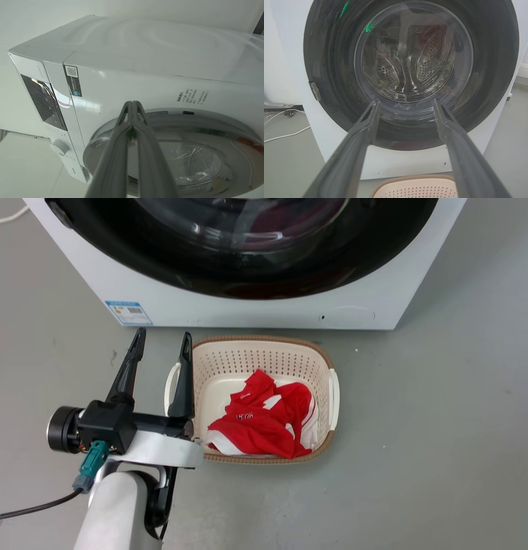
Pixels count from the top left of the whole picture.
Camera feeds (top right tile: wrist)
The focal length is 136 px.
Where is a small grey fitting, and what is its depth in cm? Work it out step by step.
Location: (314, 91)
Edge pixels: (311, 80), (319, 101)
Size in the image = sqrt((319 - 311)**2 + (101 - 80)**2) = 22 px
Real size ~ 5.0 cm
Depth = focal length * real size / size in the image = 136 * 5.0 / 22 = 30.9 cm
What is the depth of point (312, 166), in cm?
62.4
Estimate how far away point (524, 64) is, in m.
1.513
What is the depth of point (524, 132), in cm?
85.1
